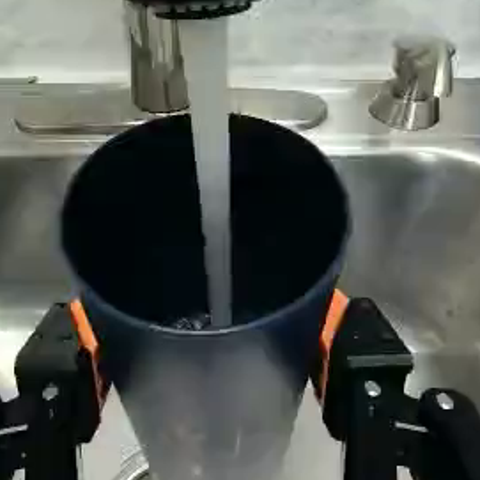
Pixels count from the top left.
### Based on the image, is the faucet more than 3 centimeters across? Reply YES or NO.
YES

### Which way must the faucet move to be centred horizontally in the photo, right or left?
Left

